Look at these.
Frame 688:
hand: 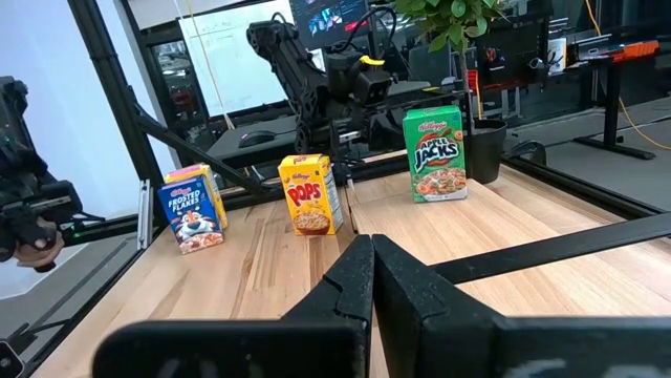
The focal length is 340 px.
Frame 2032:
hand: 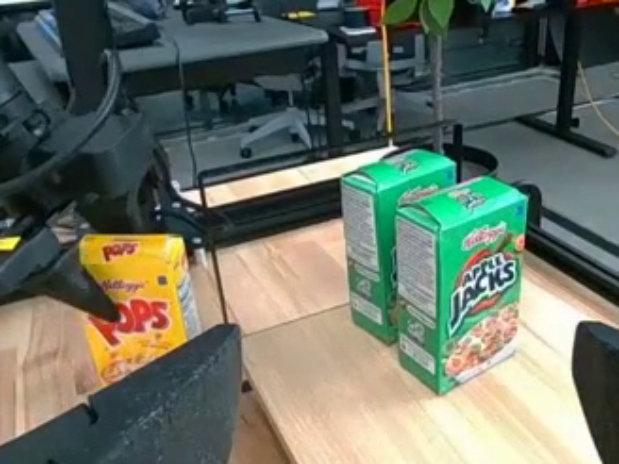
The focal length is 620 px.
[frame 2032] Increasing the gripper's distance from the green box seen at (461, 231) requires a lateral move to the left.
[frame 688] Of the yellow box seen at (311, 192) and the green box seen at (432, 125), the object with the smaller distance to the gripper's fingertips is the green box.
